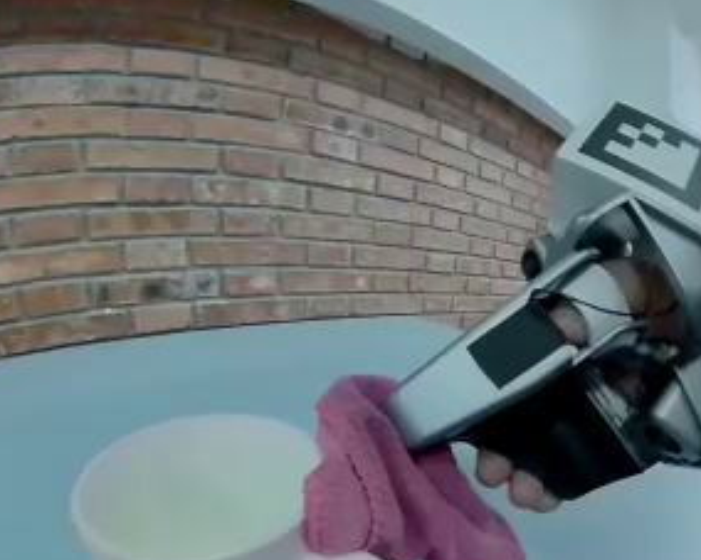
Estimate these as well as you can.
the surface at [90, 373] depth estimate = 41.8 centimeters
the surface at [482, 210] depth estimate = 100.1 centimeters
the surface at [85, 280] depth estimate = 55.6 centimeters
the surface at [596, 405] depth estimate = 11.7 centimeters
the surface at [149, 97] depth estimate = 58.5 centimeters
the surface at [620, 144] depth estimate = 12.6 centimeters
